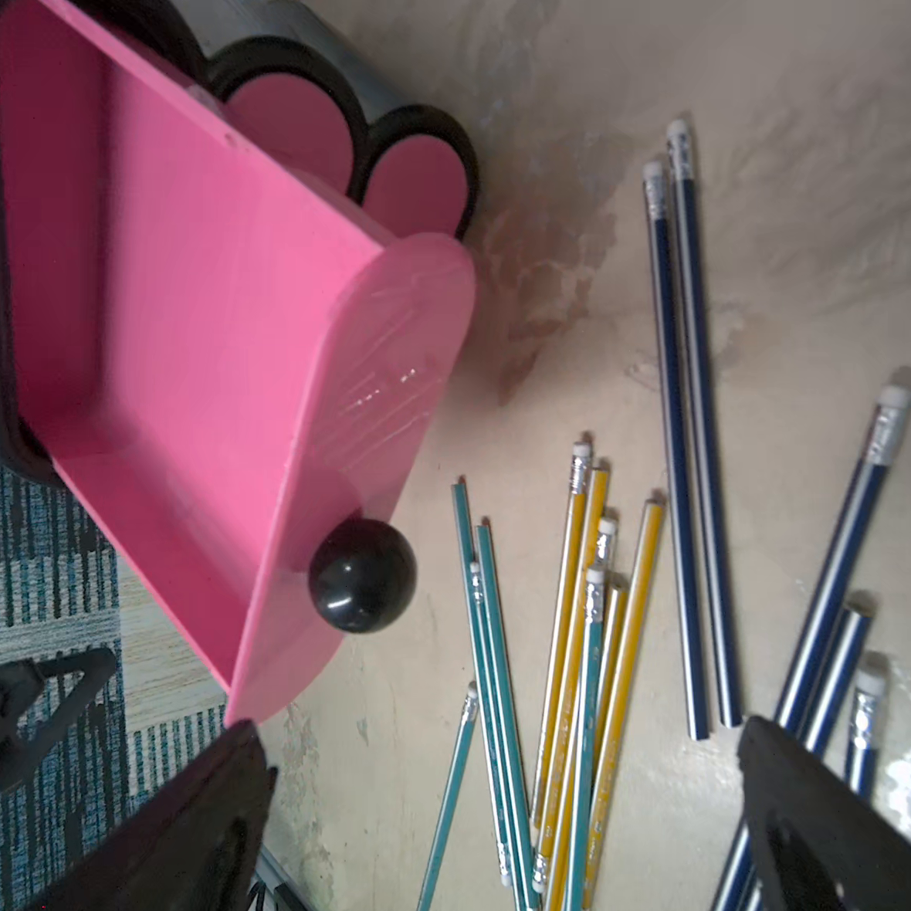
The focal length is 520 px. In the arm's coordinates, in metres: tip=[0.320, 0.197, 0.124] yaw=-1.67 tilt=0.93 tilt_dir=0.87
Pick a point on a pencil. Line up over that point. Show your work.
Pencil: at (580, 448)
Where the gripper would land: (761, 627)
Error right in the picture ≈ -0.069 m
Error up in the picture ≈ 0.054 m
Picture right, in the arm's axes = (cos(yaw), sin(yaw)) = (cos(-1.67), sin(-1.67)) = (-0.099, -0.995)
Picture up, in the arm's axes = (-sin(yaw), cos(yaw)) = (0.995, -0.099)
Move = error right * picture right + error up * picture up = -0.069 * (-0.099, -0.995) + 0.054 * (0.995, -0.099) = (0.061, 0.063) m
New position = tip + move = (0.320, 0.197) + (0.061, 0.063) = (0.381, 0.260) m
Length of the move = sqrt(0.061^2 + 0.063^2) = 0.088 m
Lined up to begin with (within 0.02 m)? 0.088 >= 0.02, so no
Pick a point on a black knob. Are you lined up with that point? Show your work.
Black knob: at (364, 567)
Where the gripper would land: (761, 627)
Error right in the picture ≈ -0.062 m
Error up in the picture ≈ 0.022 m
Picture right, in the arm's axes = (cos(yaw), sin(yaw)) = (cos(-1.67), sin(-1.67)) = (-0.099, -0.995)
Picture up, in the arm's axes = (-sin(yaw), cos(yaw)) = (0.995, -0.099)
Move = error right * picture right + error up * picture up = -0.062 * (-0.099, -0.995) + 0.022 * (0.995, -0.099) = (0.028, 0.060) m
New position = tip + move = (0.320, 0.197) + (0.028, 0.060) = (0.348, 0.257) m
Length of the move = sqrt(0.028^2 + 0.060^2) = 0.066 m
Lined up (within 0.02 m)? 0.066 >= 0.02, so no
